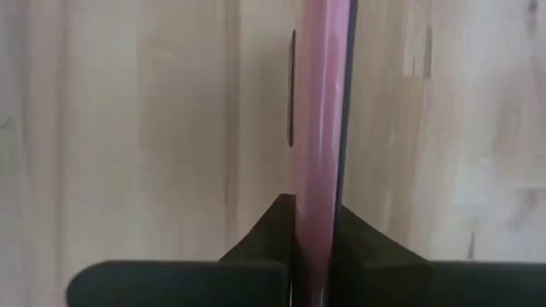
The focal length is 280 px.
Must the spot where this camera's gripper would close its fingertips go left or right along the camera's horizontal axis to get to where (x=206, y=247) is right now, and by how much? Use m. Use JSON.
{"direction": "left", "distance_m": 0.041}

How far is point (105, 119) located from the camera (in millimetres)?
110

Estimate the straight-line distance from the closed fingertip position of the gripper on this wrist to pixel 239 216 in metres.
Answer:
0.03

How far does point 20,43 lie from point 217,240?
0.358ft

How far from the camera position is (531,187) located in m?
0.17

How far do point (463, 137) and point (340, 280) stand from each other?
0.434 feet

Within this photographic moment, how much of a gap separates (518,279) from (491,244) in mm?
173

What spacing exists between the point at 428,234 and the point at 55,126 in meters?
0.19

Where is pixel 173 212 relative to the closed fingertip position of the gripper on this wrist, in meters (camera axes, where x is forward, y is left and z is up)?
(0.009, 0.054, -0.006)

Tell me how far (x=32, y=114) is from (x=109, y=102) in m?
0.03

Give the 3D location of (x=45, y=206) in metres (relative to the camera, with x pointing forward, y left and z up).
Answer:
(0.107, 0.090, -0.020)

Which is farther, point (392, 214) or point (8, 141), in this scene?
point (392, 214)

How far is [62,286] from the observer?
113 millimetres

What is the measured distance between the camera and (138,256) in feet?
0.39

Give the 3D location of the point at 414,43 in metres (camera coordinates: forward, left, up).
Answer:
(0.142, -0.072, 0.058)

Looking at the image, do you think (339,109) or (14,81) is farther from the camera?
(14,81)

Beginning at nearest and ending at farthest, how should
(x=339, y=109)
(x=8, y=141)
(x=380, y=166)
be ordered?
(x=339, y=109) < (x=8, y=141) < (x=380, y=166)

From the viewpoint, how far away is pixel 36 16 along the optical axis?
0.10 metres

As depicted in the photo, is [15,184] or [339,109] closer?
[339,109]

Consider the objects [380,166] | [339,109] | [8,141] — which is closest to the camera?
[339,109]

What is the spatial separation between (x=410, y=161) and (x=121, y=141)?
141 mm

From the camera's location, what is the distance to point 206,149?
0.391 ft

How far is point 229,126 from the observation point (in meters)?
0.12

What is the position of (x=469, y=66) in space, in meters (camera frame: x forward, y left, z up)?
(0.151, -0.108, 0.049)

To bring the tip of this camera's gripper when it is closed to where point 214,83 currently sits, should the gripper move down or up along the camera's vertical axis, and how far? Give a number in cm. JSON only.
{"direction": "up", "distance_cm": 5.0}

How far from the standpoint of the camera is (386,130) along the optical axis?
144 millimetres

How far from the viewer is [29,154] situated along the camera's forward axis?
0.10 meters
